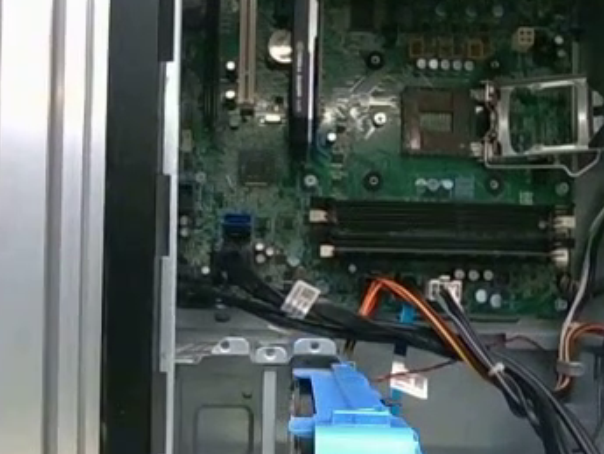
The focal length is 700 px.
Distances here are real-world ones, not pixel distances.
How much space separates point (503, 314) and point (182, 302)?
196 millimetres

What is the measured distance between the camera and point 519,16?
446mm

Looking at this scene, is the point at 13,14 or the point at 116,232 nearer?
the point at 116,232

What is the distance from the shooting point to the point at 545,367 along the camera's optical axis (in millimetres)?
426

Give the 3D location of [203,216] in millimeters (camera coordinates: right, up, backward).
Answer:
(-59, 6, -421)

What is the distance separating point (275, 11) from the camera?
17.04 inches

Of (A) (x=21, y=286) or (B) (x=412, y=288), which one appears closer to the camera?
(B) (x=412, y=288)

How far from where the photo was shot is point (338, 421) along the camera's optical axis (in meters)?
0.128

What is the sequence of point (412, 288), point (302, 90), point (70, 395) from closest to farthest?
point (302, 90) → point (412, 288) → point (70, 395)

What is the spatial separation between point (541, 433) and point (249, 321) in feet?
0.593

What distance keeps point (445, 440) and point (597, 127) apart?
0.211 meters

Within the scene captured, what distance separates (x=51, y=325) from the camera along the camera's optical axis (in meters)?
0.435

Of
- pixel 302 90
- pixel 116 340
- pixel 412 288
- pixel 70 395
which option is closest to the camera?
pixel 116 340

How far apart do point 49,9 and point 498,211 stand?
0.309 meters

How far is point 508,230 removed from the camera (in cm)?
42.0

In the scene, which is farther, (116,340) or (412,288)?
(412,288)

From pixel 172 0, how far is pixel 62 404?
0.265 m

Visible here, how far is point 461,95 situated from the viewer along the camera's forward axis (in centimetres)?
43.6

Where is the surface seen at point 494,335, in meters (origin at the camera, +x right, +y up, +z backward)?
(0.120, -0.068, -0.427)

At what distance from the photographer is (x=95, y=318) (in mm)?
436

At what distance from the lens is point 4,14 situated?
1.485ft

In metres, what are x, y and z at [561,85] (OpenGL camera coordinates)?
(0.155, 0.084, -0.422)

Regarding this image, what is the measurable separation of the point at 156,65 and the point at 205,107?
0.156 m
